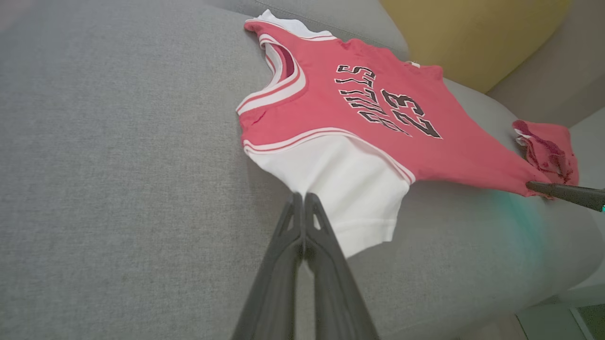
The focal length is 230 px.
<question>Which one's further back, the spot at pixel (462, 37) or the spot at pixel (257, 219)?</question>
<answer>Ranking the spot at pixel (462, 37) and the spot at pixel (257, 219) by depth, the farther comes out as the spot at pixel (462, 37).</answer>
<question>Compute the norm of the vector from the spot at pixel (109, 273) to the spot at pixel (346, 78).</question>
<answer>Taking depth into account, the spot at pixel (109, 273) and the spot at pixel (346, 78) are 32.9 cm apart.</answer>
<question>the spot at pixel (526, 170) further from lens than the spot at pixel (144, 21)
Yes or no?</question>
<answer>yes</answer>
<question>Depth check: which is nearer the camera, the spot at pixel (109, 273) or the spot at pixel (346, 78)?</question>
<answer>Of the spot at pixel (109, 273) and the spot at pixel (346, 78), nearest the camera position is the spot at pixel (109, 273).</answer>
